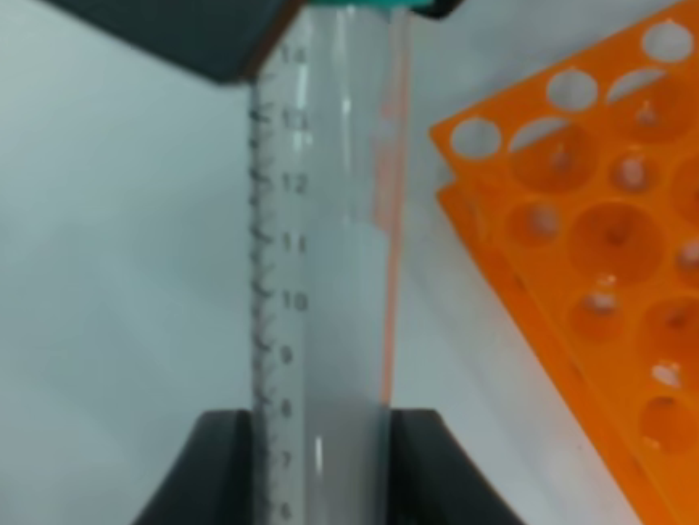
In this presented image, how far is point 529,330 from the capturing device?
1.090 ft

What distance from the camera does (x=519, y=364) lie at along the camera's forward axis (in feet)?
1.123

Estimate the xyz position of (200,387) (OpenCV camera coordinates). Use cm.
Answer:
(-5.5, 4.6, 35.4)

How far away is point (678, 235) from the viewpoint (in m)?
0.296

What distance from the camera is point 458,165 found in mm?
313

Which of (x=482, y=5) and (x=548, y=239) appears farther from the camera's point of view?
(x=482, y=5)

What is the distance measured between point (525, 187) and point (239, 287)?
115 millimetres

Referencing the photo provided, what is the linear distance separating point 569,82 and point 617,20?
0.051m

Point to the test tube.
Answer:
(326, 214)

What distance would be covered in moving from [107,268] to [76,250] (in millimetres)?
15

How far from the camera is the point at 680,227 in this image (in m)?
0.296

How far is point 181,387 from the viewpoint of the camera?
35.5cm

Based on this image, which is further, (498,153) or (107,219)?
(107,219)

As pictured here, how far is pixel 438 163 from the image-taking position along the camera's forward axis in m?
0.357

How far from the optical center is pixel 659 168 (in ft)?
0.988

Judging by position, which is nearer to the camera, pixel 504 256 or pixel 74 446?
pixel 504 256

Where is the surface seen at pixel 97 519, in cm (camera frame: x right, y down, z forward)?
(-9.1, 9.3, 34.9)

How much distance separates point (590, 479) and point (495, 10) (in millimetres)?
170
